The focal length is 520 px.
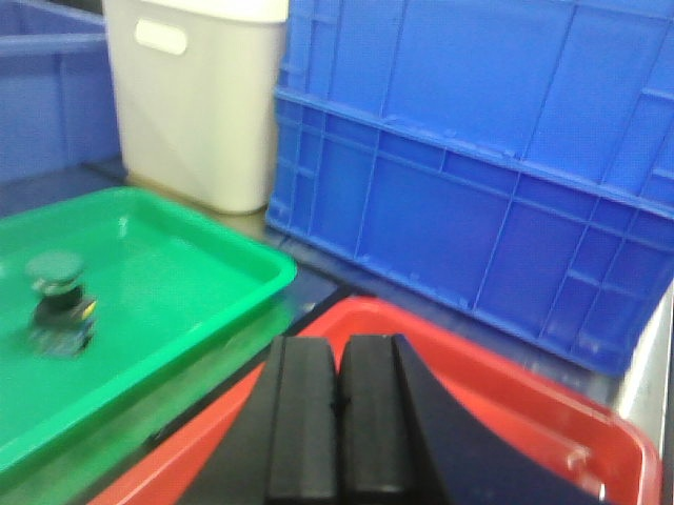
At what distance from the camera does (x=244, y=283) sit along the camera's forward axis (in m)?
0.511

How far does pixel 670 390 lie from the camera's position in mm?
449

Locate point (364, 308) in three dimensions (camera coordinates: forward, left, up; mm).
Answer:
(456, -24, -62)

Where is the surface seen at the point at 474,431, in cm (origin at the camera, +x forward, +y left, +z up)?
(7.7, -2.0, -2.9)

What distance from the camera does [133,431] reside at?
1.138ft

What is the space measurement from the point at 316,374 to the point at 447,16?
41.8cm

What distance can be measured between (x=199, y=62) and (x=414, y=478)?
557 mm

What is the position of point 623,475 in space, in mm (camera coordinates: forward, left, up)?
(348, -191, -158)

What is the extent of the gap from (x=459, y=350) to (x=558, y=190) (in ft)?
0.514

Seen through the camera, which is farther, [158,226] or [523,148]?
[158,226]

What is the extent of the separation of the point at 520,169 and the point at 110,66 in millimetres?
539

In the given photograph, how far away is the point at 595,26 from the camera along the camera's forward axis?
388 millimetres

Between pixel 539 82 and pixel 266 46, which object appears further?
pixel 266 46

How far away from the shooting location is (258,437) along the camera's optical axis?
79mm

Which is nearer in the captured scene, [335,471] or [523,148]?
[335,471]

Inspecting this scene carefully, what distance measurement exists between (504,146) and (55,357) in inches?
15.70

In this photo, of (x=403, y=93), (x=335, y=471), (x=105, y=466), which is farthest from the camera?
(x=403, y=93)

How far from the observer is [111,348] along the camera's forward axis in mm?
406

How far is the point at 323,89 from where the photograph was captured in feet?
1.739

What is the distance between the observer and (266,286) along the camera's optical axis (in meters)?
0.463

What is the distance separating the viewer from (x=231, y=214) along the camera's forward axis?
644 mm

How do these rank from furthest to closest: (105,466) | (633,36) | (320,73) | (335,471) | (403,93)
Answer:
(320,73), (403,93), (633,36), (105,466), (335,471)

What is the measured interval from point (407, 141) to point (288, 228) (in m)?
0.190
